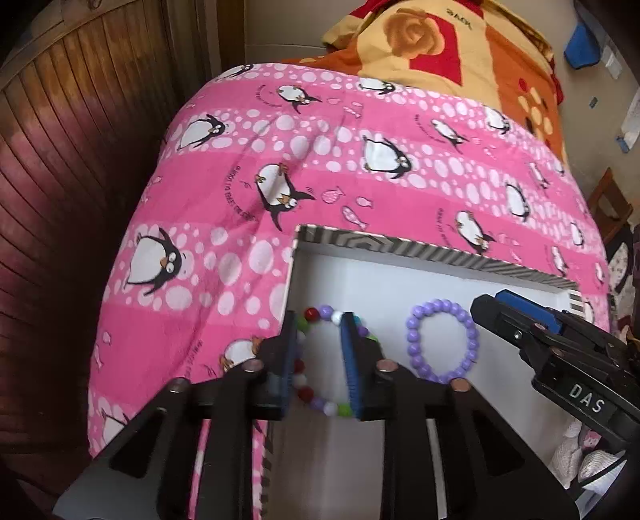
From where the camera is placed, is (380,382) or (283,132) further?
(283,132)

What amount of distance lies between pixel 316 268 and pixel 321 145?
12.4 centimetres

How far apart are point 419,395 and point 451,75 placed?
0.41m

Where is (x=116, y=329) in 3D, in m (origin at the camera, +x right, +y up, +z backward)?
(-0.142, -0.048, -0.127)

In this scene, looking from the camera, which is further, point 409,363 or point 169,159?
point 169,159

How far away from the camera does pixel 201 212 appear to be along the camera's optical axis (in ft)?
0.55

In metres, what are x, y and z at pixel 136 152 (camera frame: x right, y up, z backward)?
(-0.290, 0.176, -0.290)

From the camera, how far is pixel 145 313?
135 mm

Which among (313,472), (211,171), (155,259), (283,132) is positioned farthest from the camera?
(283,132)

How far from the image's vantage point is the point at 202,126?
199 mm

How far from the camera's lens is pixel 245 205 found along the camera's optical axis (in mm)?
177

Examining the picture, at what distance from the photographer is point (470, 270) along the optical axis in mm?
172

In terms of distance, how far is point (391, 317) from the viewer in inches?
6.40

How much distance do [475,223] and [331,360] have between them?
0.20 m

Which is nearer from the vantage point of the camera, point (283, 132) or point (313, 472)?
point (313, 472)

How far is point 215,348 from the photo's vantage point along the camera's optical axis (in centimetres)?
13.8

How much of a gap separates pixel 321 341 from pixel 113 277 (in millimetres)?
168

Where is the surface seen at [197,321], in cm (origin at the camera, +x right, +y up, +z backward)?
(-7.6, -3.8, -14.2)

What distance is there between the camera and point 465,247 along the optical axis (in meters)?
0.20

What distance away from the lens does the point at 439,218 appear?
20.8cm

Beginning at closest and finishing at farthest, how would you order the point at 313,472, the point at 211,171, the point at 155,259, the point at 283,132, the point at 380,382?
the point at 380,382 → the point at 313,472 → the point at 155,259 → the point at 211,171 → the point at 283,132

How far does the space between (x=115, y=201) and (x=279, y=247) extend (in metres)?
0.31

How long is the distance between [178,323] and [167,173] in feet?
0.44
